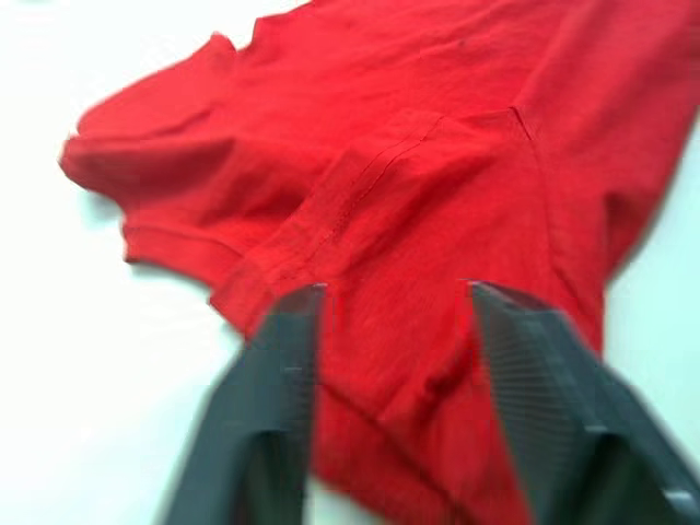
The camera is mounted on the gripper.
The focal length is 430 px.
Camera-to-point at <489, 128> range? Tell me briefly. That's 17.0 centimeters.
More than 40 centimeters between the camera and the sleeve hem at <327, 220>? (yes/no) no
What is the depth value of the point at <439, 464>? Tell me briefly. Its depth is about 10.8 centimeters.
How far away from the viewer does the point at <513, 85> sit? Tell me briefly. That's 18.9 centimeters.
Depth-wise, which is further back, the point at <680, 71> or the point at <356, 322>? Tell me briefly. That would be the point at <680, 71>.
What depth does the camera see the point at <76, 173> at? Tell me briefly. Estimated at 21.1 centimeters.
